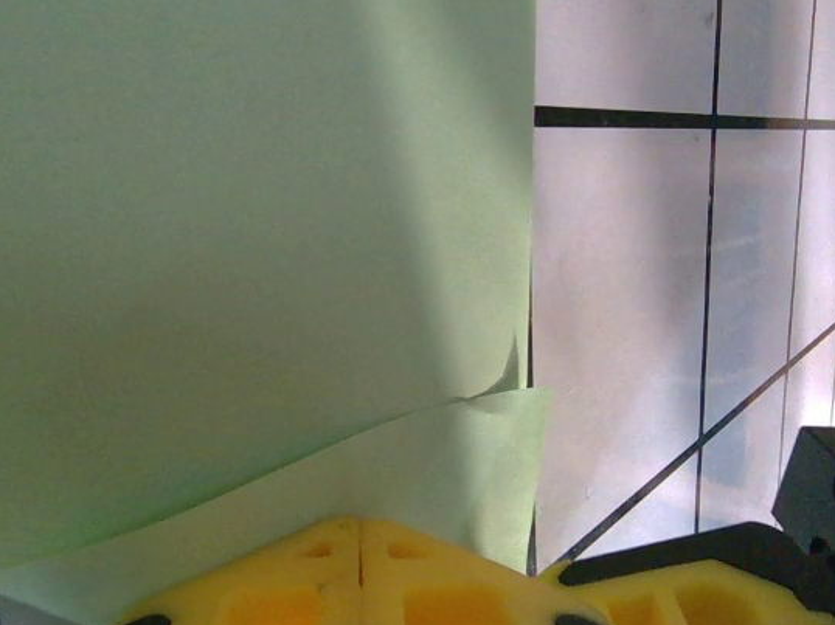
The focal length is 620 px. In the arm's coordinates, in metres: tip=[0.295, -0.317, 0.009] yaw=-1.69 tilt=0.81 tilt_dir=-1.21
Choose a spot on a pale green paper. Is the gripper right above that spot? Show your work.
Pale green paper: at (450, 470)
Where the gripper would land: (343, 545)
Gap right in the image ≈ 0.025 m
Gap up in the image ≈ 0.006 m
Image right, in the arm's axes = (cos(yaw), sin(yaw)) = (cos(-1.69), sin(-1.69)) = (-0.119, -0.993)
Image up, in the arm's axes = (-sin(yaw), cos(yaw)) = (0.993, -0.119)
Move = gap right × image right + gap up × image up = 0.025 × (-0.119, -0.993) + 0.006 × (0.993, -0.119) = (0.003, -0.026) m
Goal = tip + move = (0.295, -0.317) + (0.003, -0.026) = (0.298, -0.343) m
Length of the move = √(0.003² + (-0.026)²) = 0.026 m
Lined up (within 0.02 m)? 0.026 ≥ 0.02, so no
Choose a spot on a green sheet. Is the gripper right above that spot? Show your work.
Green sheet: at (207, 197)
Where the gripper would land: (343, 545)
Gap right in the image ≈ -0.022 m
Gap up in the image ≈ 0.052 m
Image right, in the arm's axes = (cos(yaw), sin(yaw)) = (cos(-1.69), sin(-1.69)) = (-0.119, -0.993)
Image up, in the arm's axes = (-sin(yaw), cos(yaw)) = (0.993, -0.119)
Move = gap right × image right + gap up × image up = -0.022 × (-0.119, -0.993) + 0.052 × (0.993, -0.119) = (0.054, 0.016) m
Goal = tip + move = (0.295, -0.317) + (0.054, 0.016) = (0.349, -0.301) m
Length of the move = √(0.054² + 0.016²) = 0.056 m
Lined up (within 0.02 m)? 0.056 ≥ 0.02, so no
